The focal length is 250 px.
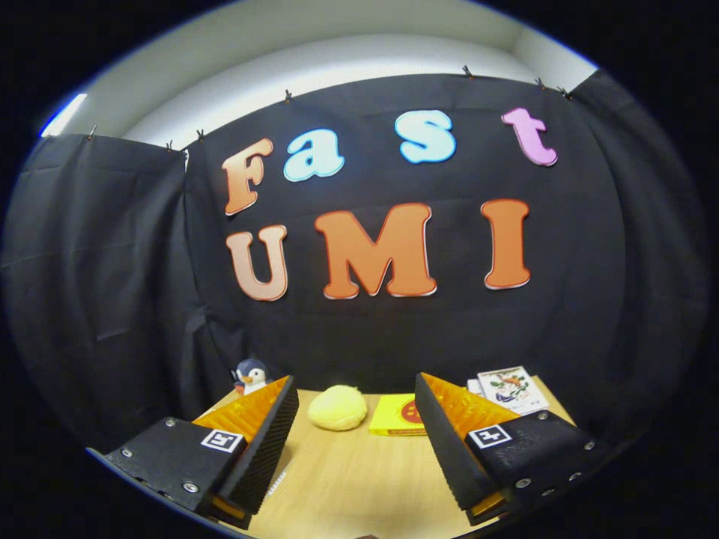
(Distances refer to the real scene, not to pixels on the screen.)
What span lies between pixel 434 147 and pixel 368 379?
0.961m

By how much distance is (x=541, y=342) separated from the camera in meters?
0.619

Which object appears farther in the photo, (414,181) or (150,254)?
(150,254)

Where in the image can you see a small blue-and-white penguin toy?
(249, 376)

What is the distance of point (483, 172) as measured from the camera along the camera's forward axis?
0.647m

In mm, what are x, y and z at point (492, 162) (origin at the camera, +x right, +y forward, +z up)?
(422, 633, 395)

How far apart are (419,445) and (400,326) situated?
1.444 feet

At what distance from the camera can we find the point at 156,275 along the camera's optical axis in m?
0.897

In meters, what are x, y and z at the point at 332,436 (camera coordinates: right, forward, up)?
(-0.074, 0.541, -0.539)

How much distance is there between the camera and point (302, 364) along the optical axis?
3.020ft

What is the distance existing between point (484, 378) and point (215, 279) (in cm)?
121.4

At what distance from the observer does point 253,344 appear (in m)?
1.033

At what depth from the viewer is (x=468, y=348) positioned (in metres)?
0.706

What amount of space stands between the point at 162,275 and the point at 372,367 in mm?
1098

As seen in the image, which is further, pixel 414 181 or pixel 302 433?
pixel 414 181

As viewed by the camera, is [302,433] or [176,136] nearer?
[302,433]

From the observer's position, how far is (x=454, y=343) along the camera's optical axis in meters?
0.720

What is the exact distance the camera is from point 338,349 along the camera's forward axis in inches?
33.77

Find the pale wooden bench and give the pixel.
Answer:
(350,480)
